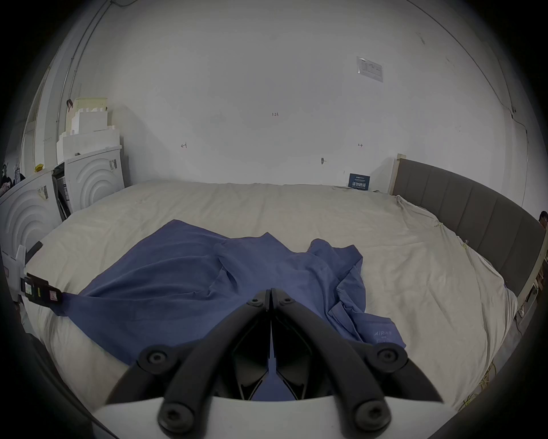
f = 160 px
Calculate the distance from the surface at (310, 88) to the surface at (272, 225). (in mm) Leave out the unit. 963
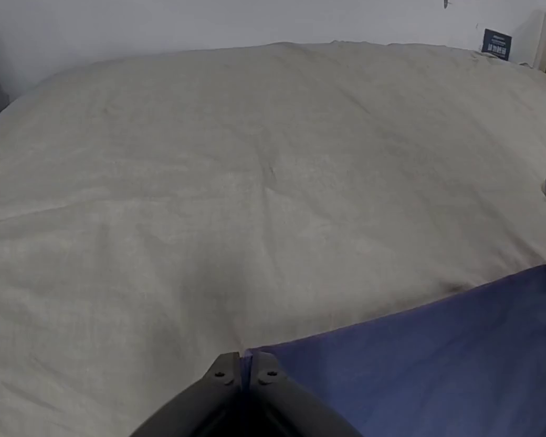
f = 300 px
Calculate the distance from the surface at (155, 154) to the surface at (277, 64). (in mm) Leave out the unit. 392
